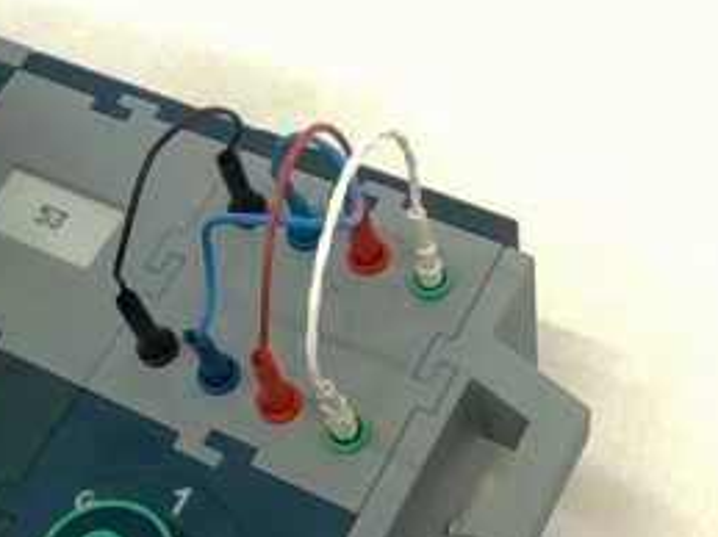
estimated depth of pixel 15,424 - 0.37 m
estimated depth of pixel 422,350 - 0.36 m
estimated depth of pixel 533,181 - 0.50 m
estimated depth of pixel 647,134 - 0.50 m
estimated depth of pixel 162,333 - 0.37 m
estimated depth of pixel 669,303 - 0.46 m
